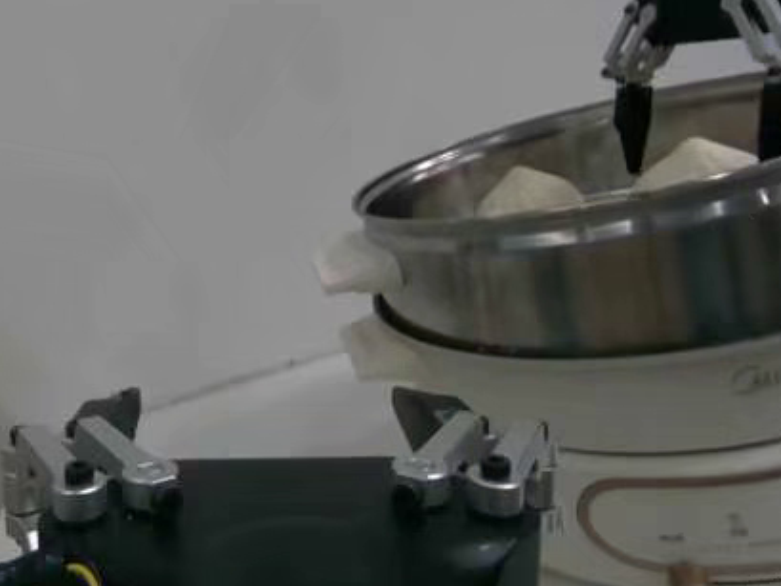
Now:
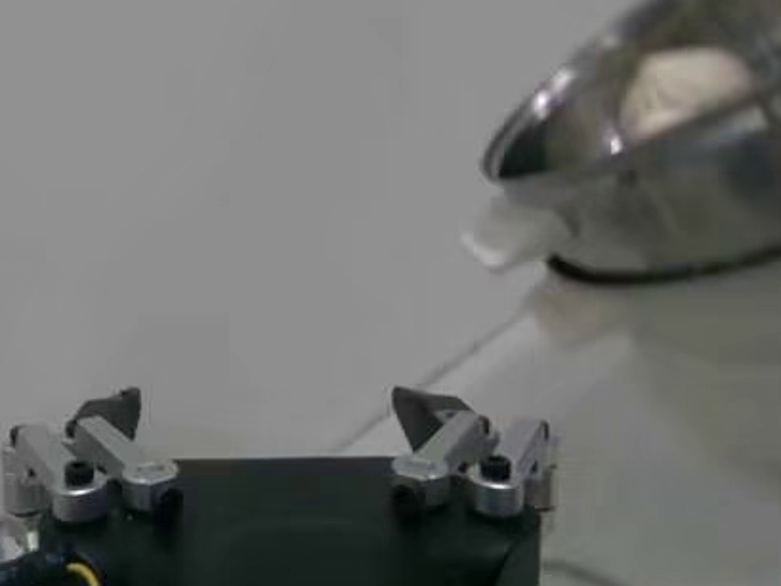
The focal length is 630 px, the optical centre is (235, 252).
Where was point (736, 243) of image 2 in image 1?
[519, 334]
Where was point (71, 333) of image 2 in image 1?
out of view
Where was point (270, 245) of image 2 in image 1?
[141, 199]
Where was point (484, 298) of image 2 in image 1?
[312, 323]
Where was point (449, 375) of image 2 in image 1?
[256, 379]
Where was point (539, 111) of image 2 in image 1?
[419, 172]
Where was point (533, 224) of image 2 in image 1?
[376, 261]
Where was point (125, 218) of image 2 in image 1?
[8, 115]
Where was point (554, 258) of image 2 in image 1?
[380, 298]
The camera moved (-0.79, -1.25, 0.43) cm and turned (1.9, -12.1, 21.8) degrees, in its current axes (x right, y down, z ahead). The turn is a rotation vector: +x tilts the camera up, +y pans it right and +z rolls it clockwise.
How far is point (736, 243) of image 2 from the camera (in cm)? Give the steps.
Match in image 1: (519, 334)
Lens distortion: small
Without the rotation = (519, 334) rotated by (-1.9, 12.1, -21.8) degrees = (713, 213)
Parallax in y = 213 - 243 = -30 px
Pixels from centre = 213 - 252 = -39 px
Depth = (focal length * move down - pixels from centre * move ahead) / parallax = (630 * (-1.25) - (-39) * 0.43) / (-30) = (-787.5 - (-16.77)) / (-30) = -770.73 / (-30) = 25.7 cm
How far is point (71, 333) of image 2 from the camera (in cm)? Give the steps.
Match in image 1: out of view, so can't triangulate
Depth by eye ~ 72.5 cm
